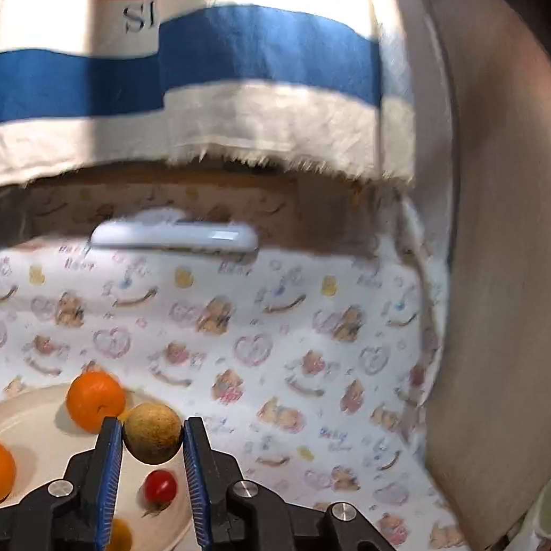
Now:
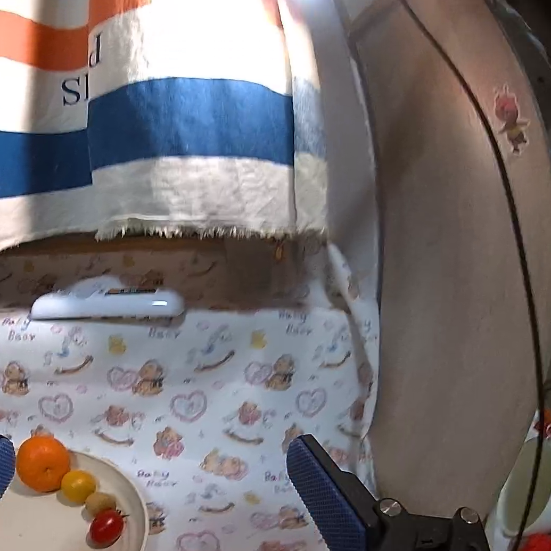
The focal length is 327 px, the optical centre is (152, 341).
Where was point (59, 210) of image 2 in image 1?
[124, 133]
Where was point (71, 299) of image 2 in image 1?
[137, 226]
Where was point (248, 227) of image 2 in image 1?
[335, 165]
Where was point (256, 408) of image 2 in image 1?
[321, 359]
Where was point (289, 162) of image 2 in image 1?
[376, 106]
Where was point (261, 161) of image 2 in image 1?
[348, 100]
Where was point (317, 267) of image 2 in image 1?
[389, 221]
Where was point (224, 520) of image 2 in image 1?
[278, 474]
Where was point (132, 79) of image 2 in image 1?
[210, 3]
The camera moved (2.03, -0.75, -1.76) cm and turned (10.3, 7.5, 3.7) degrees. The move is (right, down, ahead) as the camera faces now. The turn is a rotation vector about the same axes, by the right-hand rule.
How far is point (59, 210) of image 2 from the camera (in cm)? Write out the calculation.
In image 1: (124, 133)
Lens distortion: too large to triangulate
Estimated depth ≈ 30.6 cm
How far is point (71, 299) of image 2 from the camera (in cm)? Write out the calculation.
In image 1: (137, 226)
Lens distortion: small
With the camera's turn undone = (137, 226) rotated by (-10.3, -7.5, -3.7) degrees = (90, 290)
Parallax in x = 90 − 71 = 19 px
Pixels from centre = 90 − 152 = -62 px
Depth = (focal length × move right − pixels from centre × move ahead) / parallax = (327 × 2.03 − (-62) × (-1.76)) / 19 = (663.81 − 109.12) / 19 = 554.69 / 19 = 29.2 cm
